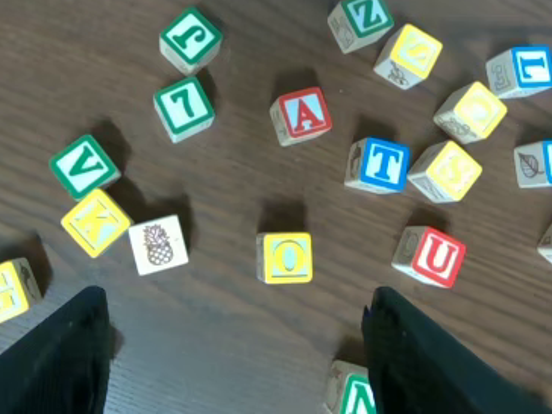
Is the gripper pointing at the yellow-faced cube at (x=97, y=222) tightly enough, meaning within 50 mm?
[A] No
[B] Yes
[A] No

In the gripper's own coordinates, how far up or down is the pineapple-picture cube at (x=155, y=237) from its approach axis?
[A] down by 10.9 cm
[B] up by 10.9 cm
[A] down by 10.9 cm

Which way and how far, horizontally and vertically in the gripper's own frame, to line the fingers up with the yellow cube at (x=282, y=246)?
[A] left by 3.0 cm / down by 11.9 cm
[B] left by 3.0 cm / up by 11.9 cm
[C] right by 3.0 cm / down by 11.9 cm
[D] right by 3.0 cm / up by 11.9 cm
[C] right by 3.0 cm / down by 11.9 cm

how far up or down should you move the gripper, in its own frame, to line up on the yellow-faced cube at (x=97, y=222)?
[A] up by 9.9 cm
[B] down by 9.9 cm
[B] down by 9.9 cm

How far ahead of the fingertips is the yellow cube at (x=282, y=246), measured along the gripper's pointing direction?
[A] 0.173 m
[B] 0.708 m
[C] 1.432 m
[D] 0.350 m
[A] 0.173 m

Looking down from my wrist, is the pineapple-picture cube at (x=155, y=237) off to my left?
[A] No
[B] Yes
[B] Yes

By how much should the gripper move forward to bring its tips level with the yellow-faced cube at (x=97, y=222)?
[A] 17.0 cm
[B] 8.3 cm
[A] 17.0 cm

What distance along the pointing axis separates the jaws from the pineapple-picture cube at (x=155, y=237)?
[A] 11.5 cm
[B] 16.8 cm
[B] 16.8 cm

